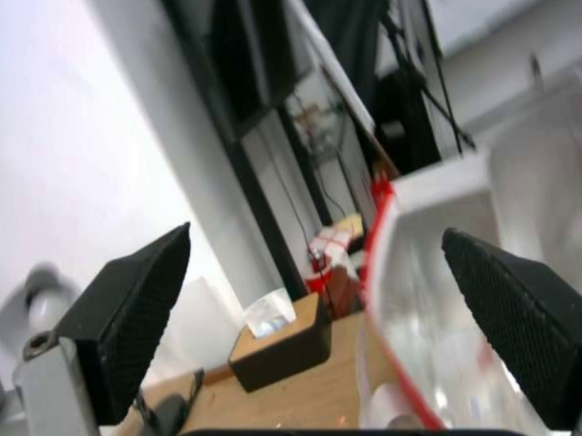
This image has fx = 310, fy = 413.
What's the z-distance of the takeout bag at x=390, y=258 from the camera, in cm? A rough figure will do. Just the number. 31
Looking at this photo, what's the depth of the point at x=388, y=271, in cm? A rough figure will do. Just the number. 30
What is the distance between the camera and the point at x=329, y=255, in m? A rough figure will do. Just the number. 1.20
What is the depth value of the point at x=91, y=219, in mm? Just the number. 813
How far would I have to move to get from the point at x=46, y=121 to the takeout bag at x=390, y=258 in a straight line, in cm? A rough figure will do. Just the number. 87
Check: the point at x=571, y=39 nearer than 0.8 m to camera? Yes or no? no
